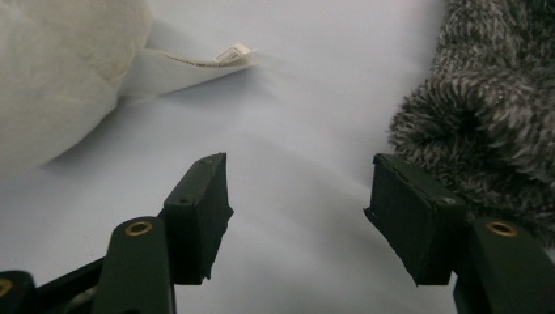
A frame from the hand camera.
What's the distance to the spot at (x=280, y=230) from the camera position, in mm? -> 128 mm
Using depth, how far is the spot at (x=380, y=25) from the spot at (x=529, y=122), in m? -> 0.106 m
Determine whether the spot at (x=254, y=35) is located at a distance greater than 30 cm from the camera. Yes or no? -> no
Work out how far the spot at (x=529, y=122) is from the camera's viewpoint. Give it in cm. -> 7.9 cm
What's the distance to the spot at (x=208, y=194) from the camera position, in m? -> 0.081 m
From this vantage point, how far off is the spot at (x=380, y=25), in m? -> 0.161 m
